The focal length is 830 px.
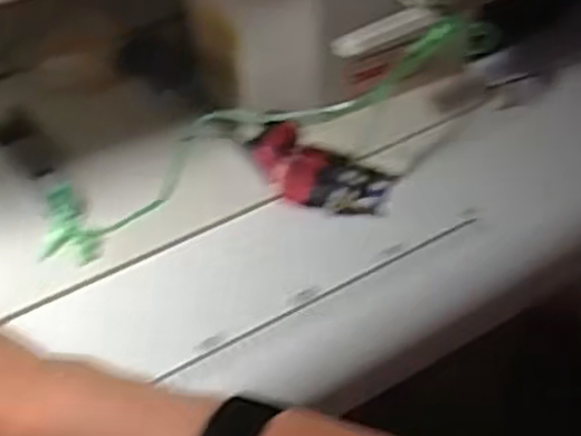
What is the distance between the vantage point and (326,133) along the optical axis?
1.525 ft

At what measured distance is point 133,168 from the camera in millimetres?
453

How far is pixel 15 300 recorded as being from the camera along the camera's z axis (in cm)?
38.8

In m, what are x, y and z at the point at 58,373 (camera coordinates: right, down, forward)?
(-0.089, 0.060, 0.327)

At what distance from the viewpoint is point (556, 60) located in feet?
1.639

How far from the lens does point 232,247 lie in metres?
0.416

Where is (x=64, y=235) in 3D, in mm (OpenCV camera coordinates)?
(-113, 8, 418)

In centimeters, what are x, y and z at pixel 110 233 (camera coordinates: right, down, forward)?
(-9.1, 0.7, 42.2)

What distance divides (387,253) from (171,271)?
106 mm

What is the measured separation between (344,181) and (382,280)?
0.065 m

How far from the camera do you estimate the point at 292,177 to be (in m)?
0.440

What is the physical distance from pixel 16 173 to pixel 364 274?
19.9cm

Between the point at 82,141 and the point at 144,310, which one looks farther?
the point at 82,141

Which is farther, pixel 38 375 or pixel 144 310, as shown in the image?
pixel 144 310

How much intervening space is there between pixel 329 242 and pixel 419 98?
121 mm

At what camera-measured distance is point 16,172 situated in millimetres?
456

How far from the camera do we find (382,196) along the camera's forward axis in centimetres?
43.5

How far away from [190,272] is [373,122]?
5.61 inches

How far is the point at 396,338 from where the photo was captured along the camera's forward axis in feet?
1.278

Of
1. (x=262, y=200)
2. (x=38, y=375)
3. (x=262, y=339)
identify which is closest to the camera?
(x=38, y=375)

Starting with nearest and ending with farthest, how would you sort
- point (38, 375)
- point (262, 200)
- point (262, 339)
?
point (38, 375), point (262, 339), point (262, 200)
